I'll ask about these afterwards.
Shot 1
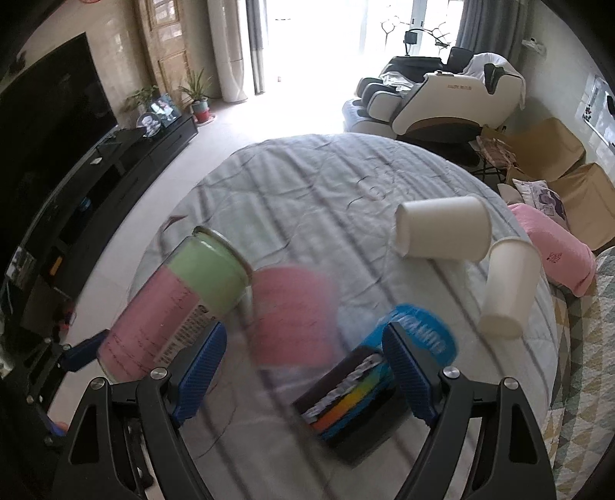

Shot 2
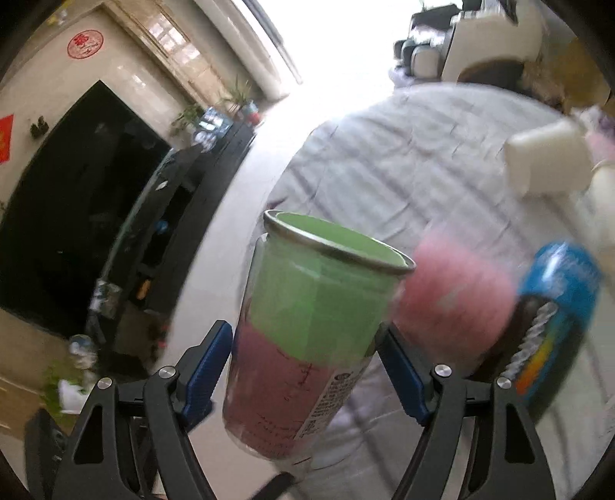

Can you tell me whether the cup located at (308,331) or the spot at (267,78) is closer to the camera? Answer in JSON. {"answer": "cup located at (308,331)"}
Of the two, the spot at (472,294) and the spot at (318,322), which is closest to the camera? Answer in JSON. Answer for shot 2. {"answer": "spot at (318,322)"}
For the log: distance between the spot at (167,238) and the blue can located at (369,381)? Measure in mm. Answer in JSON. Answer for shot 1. {"answer_mm": 245}
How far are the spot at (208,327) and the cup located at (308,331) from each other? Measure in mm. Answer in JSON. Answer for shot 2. {"answer_mm": 1219}
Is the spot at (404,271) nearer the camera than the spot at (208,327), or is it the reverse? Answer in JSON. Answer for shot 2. {"answer": "spot at (404,271)"}
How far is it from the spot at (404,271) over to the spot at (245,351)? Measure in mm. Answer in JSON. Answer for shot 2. {"answer_mm": 70}
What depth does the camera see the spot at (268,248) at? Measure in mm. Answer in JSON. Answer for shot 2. {"answer_mm": 84}
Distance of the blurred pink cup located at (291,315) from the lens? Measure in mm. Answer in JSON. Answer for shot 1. {"answer_mm": 144}
